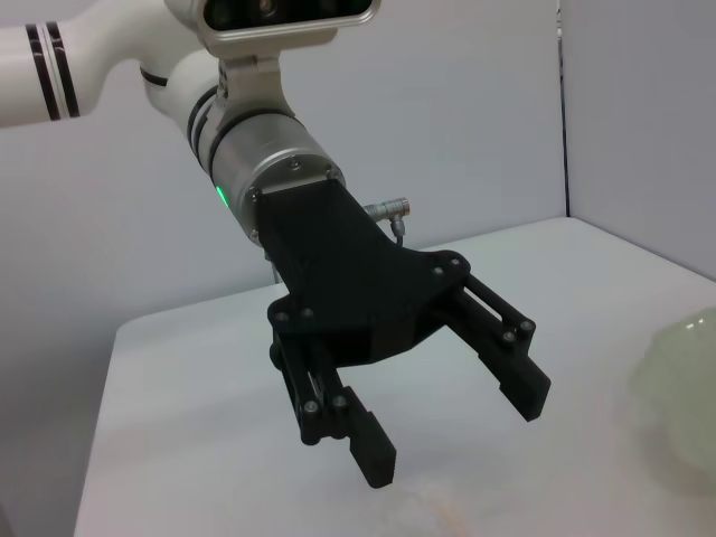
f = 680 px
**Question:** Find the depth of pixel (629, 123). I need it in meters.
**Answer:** 0.758 meters

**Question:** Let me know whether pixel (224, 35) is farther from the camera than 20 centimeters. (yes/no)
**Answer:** yes

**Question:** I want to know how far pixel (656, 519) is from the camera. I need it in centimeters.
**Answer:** 40.4 centimeters

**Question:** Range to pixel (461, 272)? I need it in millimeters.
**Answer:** 287 millimeters

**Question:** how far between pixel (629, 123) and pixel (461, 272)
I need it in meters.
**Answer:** 0.558 meters

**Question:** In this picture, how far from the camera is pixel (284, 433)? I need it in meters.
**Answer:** 0.547 meters

